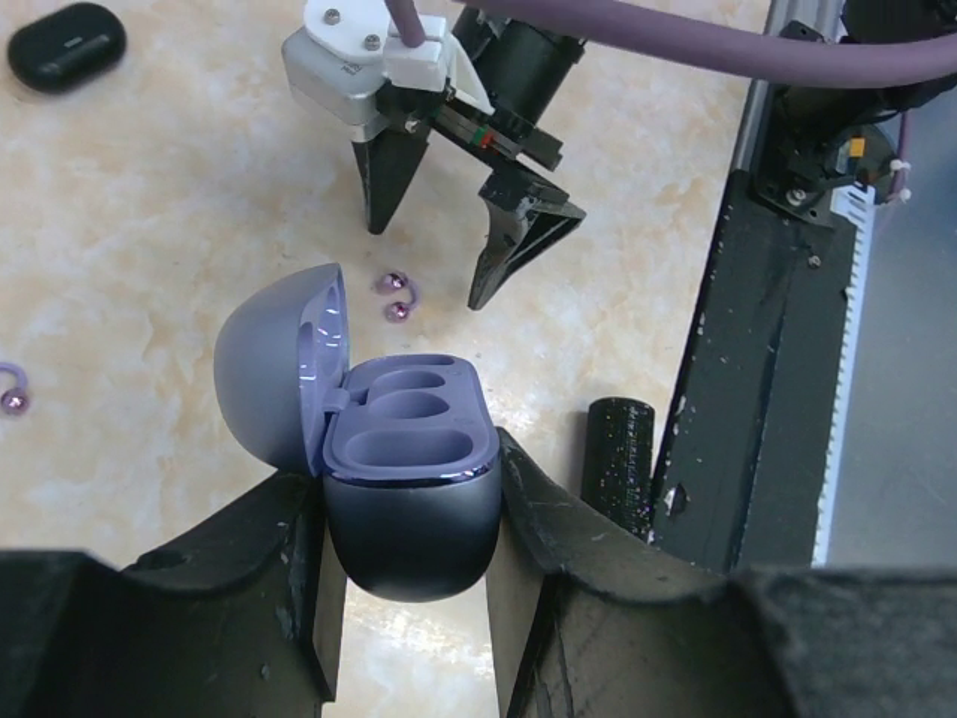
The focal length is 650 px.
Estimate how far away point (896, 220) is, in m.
0.53
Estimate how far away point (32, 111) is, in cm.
36.5
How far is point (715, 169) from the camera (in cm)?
49.8
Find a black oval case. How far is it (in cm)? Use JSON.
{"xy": [71, 45], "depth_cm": 35.8}
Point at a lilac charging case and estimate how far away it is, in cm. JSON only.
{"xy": [379, 427], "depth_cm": 10.2}
